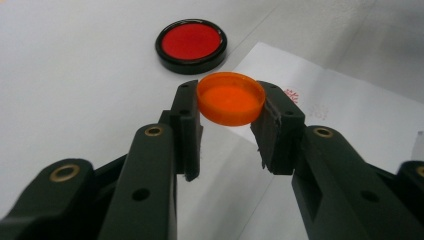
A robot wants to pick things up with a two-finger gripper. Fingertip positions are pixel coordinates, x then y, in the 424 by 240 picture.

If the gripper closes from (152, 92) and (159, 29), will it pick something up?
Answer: No

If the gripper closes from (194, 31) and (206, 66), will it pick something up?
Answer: No

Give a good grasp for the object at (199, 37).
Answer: [[146, 54], [237, 44]]

